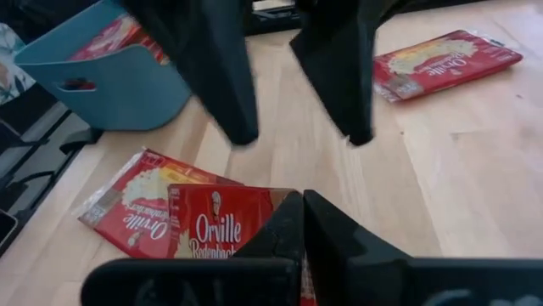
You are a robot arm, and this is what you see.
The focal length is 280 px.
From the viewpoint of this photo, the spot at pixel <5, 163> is 1827 mm away.
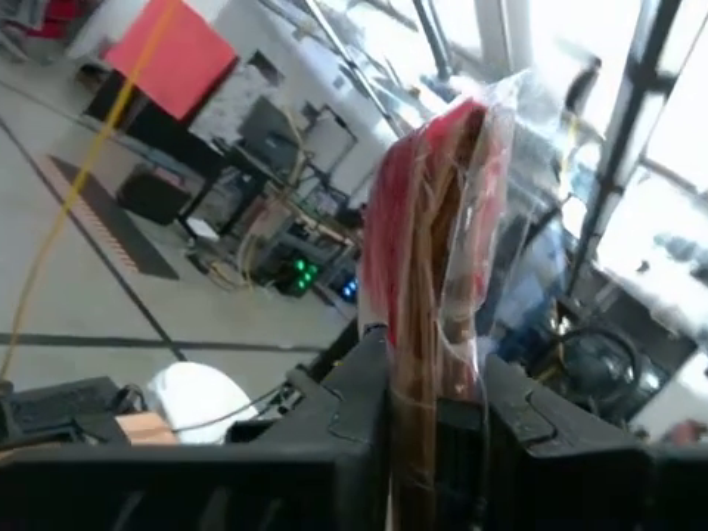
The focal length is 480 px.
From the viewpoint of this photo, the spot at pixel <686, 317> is 3927 mm away.
